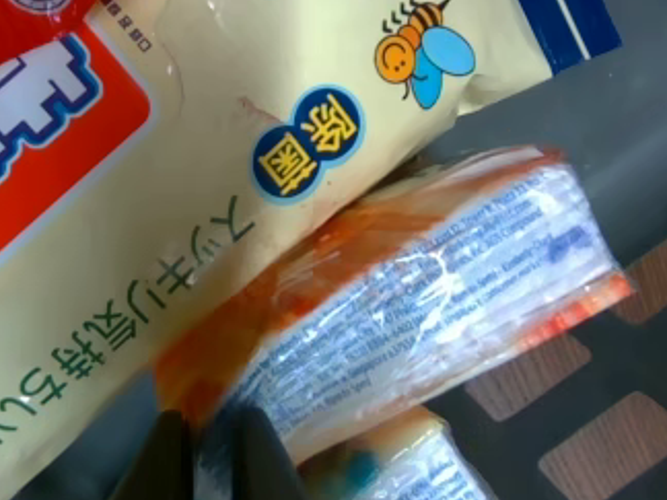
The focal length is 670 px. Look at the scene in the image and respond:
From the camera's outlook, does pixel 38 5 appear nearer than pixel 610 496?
Yes

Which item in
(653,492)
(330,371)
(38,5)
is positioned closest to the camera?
(38,5)

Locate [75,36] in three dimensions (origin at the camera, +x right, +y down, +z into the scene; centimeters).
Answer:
(-3.3, -2.7, 7.9)

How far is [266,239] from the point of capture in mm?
97

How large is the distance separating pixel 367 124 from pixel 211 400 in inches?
1.81

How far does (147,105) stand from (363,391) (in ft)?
0.165

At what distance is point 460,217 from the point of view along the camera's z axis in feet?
0.319

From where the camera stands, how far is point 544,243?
10.0 centimetres

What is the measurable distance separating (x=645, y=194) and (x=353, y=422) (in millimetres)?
106

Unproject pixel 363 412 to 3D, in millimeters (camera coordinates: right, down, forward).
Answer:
(4, 23, 100)

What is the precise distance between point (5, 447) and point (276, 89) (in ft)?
0.211

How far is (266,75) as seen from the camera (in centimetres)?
9.1

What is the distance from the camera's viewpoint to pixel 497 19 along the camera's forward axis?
0.369 feet

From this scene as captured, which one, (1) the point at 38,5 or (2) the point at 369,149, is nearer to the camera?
(1) the point at 38,5

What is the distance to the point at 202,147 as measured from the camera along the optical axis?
0.293ft

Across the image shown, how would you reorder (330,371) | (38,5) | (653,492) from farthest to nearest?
(653,492) → (330,371) → (38,5)

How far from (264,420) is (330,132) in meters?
0.041

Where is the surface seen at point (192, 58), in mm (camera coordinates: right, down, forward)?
(-19, -26, 86)

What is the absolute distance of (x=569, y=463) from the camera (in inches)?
5.50

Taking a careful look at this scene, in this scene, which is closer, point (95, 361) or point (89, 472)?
point (95, 361)

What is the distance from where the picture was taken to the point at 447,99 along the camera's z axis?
0.353ft

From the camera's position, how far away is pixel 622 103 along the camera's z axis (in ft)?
0.543

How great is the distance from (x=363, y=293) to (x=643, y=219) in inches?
3.97
